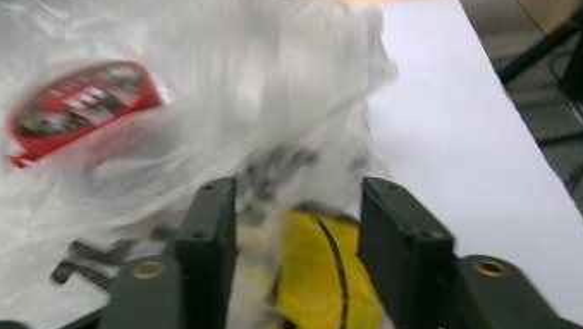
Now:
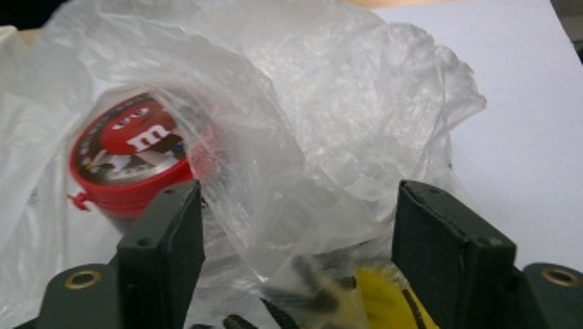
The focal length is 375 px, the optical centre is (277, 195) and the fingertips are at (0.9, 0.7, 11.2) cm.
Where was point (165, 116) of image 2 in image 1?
[106, 81]
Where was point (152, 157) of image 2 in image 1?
[89, 114]
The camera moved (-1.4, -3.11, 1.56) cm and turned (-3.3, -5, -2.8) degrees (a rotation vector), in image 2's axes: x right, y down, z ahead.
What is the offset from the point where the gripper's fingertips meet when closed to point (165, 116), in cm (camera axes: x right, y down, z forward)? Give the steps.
Same point in image 1: (106, 81)
Lens distortion: small
Without the rotation = (106, 81) rotated by (3.3, 5, 2.8) degrees = (147, 54)
Disparity in y = 54 - 116 = -62 px
Pixels from centre = 54 - 195 = -141 px
Depth = (focal length * move down - pixels from centre * move ahead) / disparity = (375 * (-3.11) - (-141) * 1.56) / (-62) = (-1166.25 - (-219.96)) / (-62) = -946.29 / (-62) = 15.3 cm
Right of the camera = (x - centre x) * depth / focal length = (165 - 277) * 15.3 / 375 = -4.6 cm
Down from the camera = (y - centre y) * depth / focal length = (116 - 195) * 15.3 / 375 = -3.2 cm
Offset = (right, down, depth) - fingertips = (-4.6, -3.2, 15.3) - (0.9, 0.7, 11.2) = (-5.5, -3.9, 4.1) cm
Is that point where the fingertips would close? no
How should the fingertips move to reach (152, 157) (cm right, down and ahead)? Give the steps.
Same point in image 1: (89, 114)
Lens distortion: small
Without the rotation = (89, 114) rotated by (3.3, 5, 2.8) degrees = (130, 87)
Disparity in y = 87 - 157 = -70 px
Pixels from centre = 87 - 195 = -108 px
Depth = (focal length * move down - pixels from centre * move ahead) / disparity = (375 * (-3.11) - (-108) * 1.56) / (-70) = (-1166.25 - (-168.48)) / (-70) = -997.77 / (-70) = 14.3 cm
Right of the camera = (x - centre x) * depth / focal length = (152 - 277) * 14.3 / 375 = -4.8 cm
Down from the camera = (y - centre y) * depth / focal length = (157 - 195) * 14.3 / 375 = -1.4 cm
Offset = (right, down, depth) - fingertips = (-4.8, -1.4, 14.3) - (0.9, 0.7, 11.2) = (-5.7, -2.1, 3.1) cm
Is that point where the fingertips would close? no
